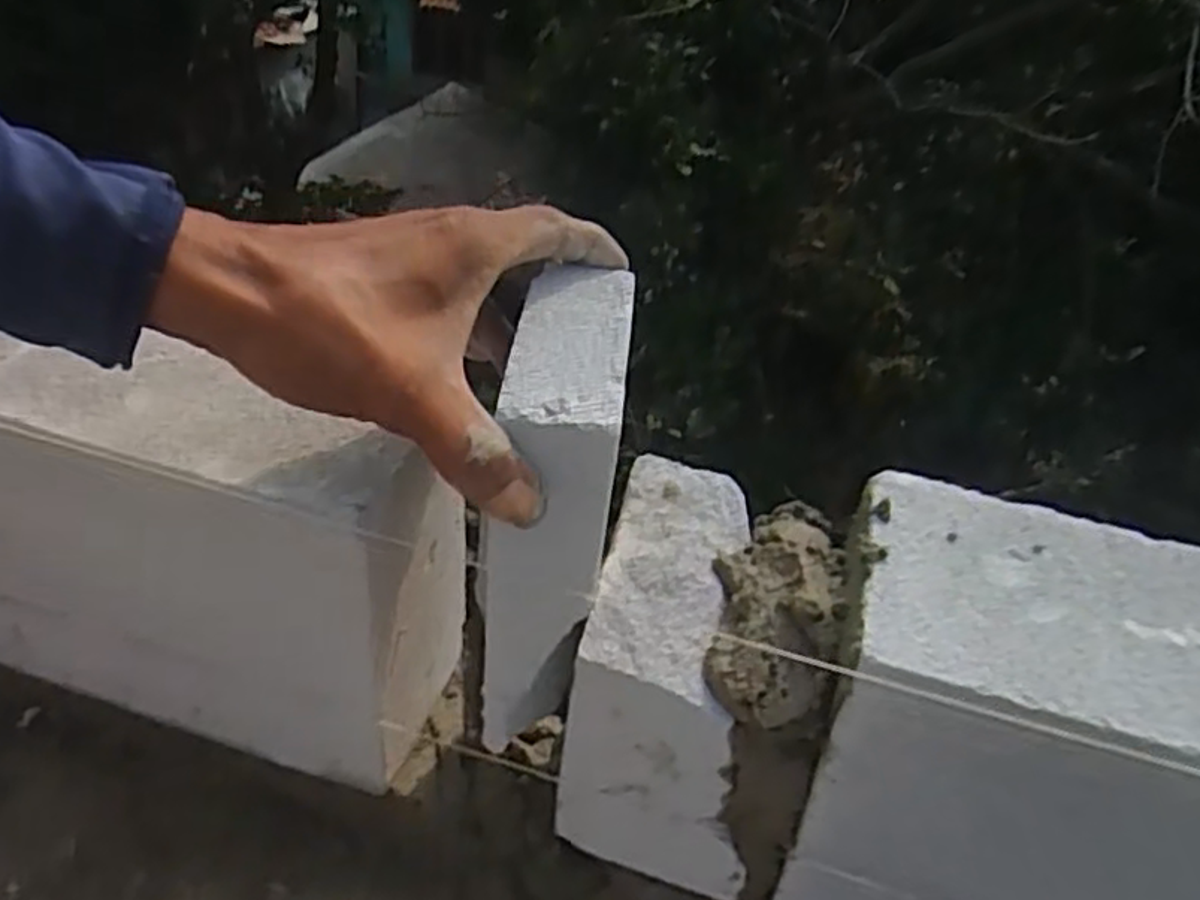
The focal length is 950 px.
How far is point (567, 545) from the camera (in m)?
0.36
